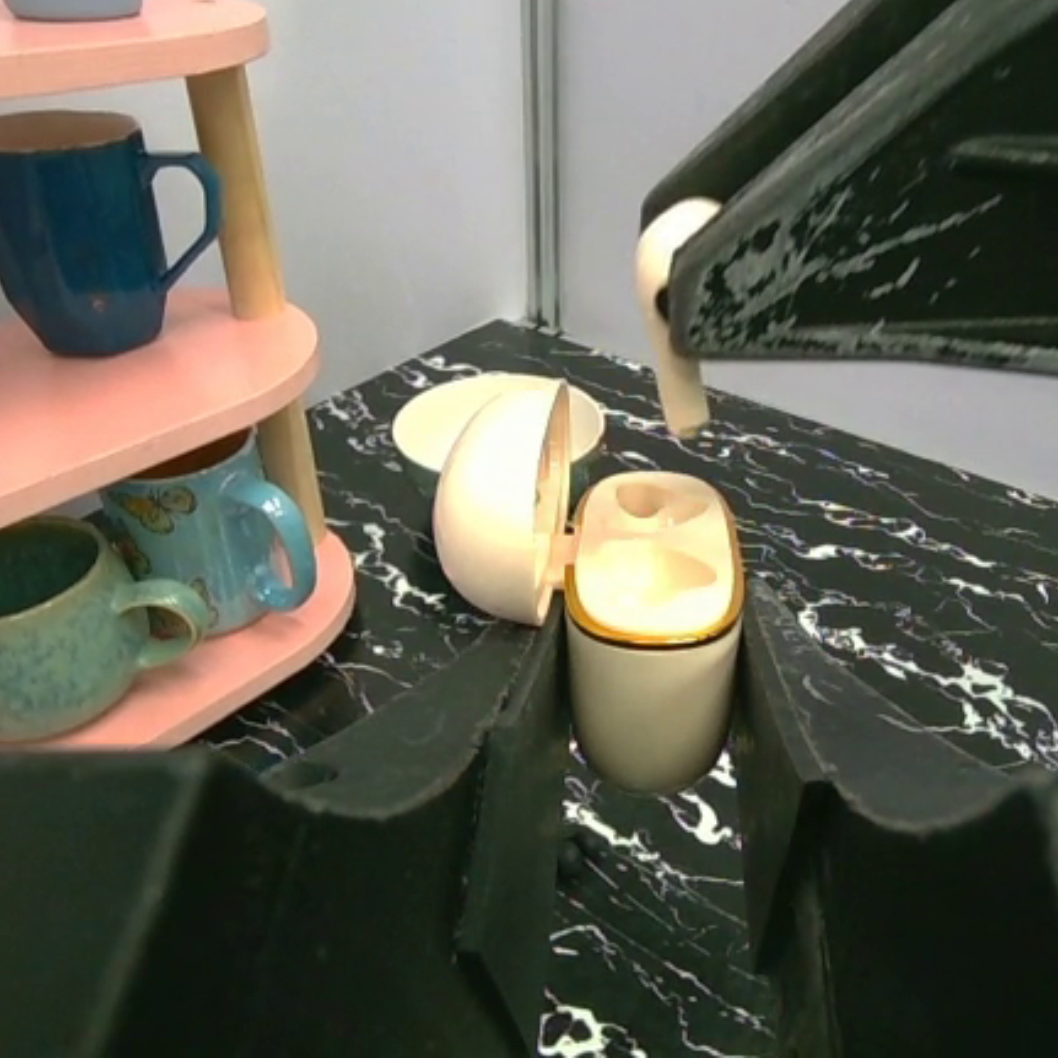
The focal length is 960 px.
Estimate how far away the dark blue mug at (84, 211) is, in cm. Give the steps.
Physical size ~ 12.3 cm
Opposite edges: (84, 111), (84, 354)
Size in pixels = 354 - 111 = 243 px
Distance from the camera = focal length * physical size / size in pixels = 960 * 12.3 / 243 = 48.6 cm
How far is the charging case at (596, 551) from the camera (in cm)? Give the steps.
Physical size ~ 5.1 cm
Opposite edges: (485, 405), (728, 726)
Size in pixels = sqrt((728 - 485)**2 + (726 - 405)**2) = 403 px
Distance from the camera = focal length * physical size / size in pixels = 960 * 5.1 / 403 = 12.1 cm
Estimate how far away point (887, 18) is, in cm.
11.3
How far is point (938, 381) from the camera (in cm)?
87.6
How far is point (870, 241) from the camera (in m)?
0.108
